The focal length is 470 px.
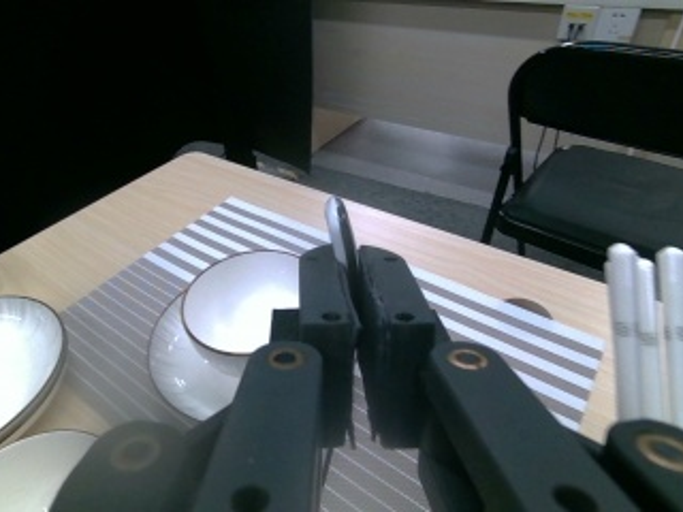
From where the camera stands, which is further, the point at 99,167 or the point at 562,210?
the point at 99,167

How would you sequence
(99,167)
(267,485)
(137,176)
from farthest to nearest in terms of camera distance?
(137,176), (99,167), (267,485)

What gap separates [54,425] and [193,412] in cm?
12.5

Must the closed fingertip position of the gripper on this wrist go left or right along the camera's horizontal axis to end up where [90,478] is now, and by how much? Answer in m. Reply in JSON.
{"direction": "left", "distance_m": 0.028}

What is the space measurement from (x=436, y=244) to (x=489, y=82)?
45.60 inches

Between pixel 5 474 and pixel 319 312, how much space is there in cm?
27.0

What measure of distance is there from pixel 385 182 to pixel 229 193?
1.324 meters

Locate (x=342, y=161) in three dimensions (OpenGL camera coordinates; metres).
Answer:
(0.001, 0.418, -2.046)

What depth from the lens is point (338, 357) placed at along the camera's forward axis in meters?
0.078

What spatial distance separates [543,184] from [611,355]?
71.2 centimetres

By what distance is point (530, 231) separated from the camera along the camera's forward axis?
959 mm

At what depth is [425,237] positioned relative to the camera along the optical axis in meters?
0.536

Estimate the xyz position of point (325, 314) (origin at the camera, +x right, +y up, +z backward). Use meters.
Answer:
(-0.003, -0.010, -0.080)

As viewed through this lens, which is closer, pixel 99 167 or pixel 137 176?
pixel 99 167

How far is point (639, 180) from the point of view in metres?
1.037

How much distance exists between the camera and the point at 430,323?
7.7 centimetres

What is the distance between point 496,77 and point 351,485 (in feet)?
4.698

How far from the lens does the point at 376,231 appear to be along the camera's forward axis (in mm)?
549

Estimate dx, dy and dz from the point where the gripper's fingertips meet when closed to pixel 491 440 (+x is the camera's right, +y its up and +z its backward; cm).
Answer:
(1.7, -1.6, 5.7)

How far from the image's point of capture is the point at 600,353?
1.327 feet

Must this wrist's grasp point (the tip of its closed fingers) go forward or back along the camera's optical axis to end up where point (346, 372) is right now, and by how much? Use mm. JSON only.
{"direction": "back", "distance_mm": 33}

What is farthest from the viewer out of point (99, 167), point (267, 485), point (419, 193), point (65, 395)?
point (419, 193)

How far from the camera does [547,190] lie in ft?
3.344

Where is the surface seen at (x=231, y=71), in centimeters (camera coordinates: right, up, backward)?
(-38.9, 65.3, -160.7)

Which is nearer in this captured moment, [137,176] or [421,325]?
[421,325]

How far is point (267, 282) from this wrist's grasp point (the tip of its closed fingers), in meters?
0.295

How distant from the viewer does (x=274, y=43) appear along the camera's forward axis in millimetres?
1430
